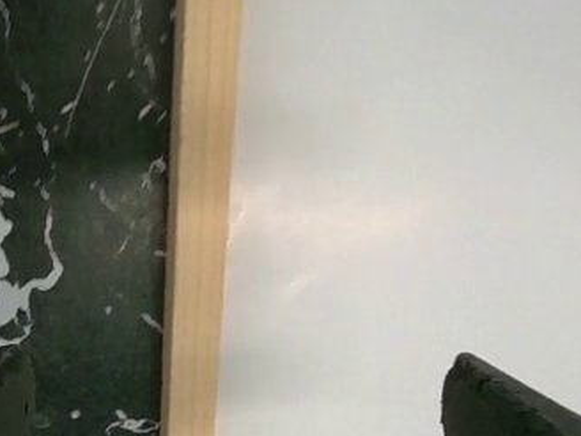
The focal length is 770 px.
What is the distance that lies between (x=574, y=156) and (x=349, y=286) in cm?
8.6

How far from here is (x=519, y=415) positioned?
109 mm

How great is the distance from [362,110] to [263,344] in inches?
3.11

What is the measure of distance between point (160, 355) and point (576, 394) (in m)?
0.157

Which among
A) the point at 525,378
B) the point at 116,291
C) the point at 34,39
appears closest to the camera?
the point at 34,39

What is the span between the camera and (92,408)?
0.245 meters

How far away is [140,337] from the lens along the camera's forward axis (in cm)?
24.1

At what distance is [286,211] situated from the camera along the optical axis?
0.232 meters

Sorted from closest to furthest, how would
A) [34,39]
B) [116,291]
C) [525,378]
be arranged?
[34,39] → [116,291] → [525,378]

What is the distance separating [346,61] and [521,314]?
111mm

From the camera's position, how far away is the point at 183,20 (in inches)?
7.98

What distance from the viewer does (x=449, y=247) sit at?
0.254 meters

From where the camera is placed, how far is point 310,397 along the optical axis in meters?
0.255

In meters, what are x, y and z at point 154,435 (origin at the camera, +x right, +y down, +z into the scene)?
(-0.046, 0.074, 0.254)

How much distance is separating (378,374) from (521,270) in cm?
6.1

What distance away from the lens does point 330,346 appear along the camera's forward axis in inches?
9.91

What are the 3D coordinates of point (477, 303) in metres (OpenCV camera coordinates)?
(0.063, 0.030, 0.263)

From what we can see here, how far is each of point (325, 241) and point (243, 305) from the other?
0.032 metres

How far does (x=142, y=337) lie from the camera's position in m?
0.241

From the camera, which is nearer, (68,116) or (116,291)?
(68,116)

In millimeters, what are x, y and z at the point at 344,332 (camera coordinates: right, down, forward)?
(17, 38, 252)

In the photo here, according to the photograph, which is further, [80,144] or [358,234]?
[358,234]

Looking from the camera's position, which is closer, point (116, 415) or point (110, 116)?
point (110, 116)
